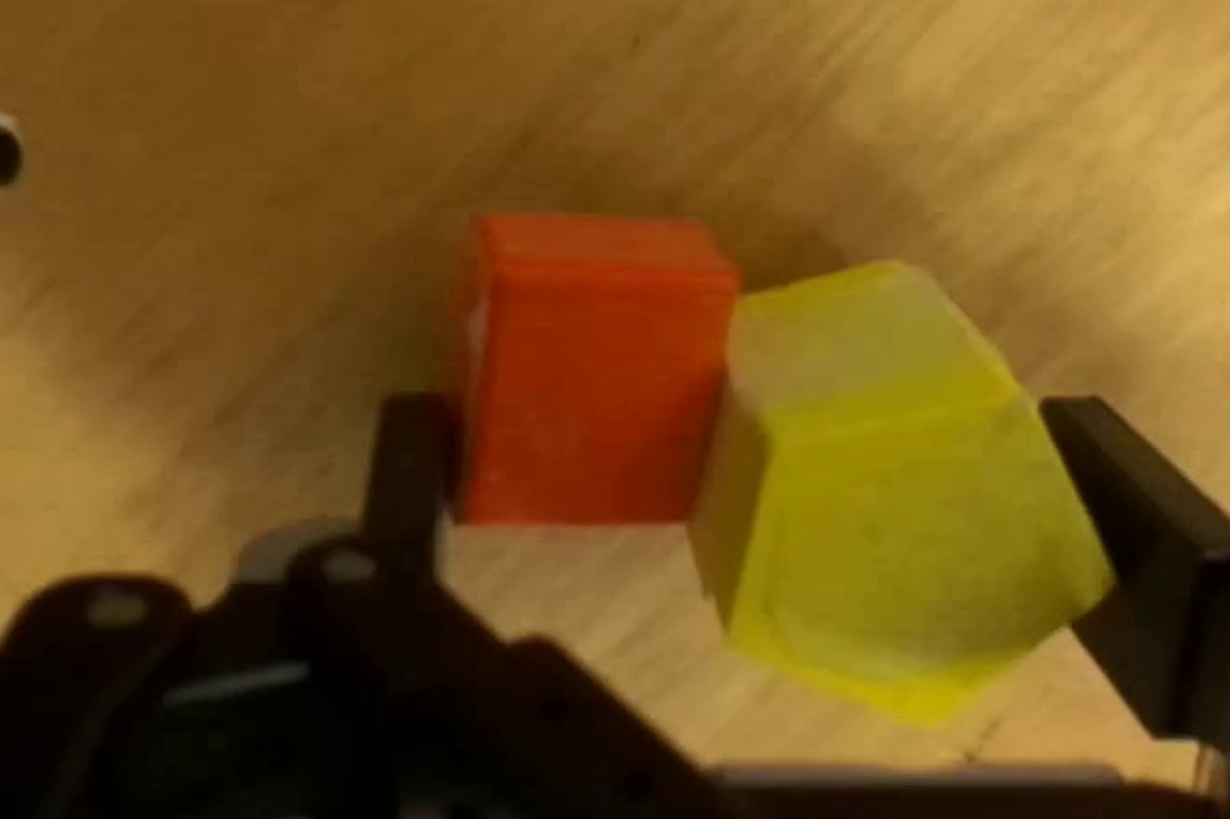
Operator: To increase the gap between the red block @ (598,391) and the yellow block @ (897,497) by moving only the red block @ (598,391), do I sweep it left or right in the image?
Robot: left
Operator: Should a planner that only sees the right half of the picture be able to grasp the yellow block @ (897,497)?
Robot: yes
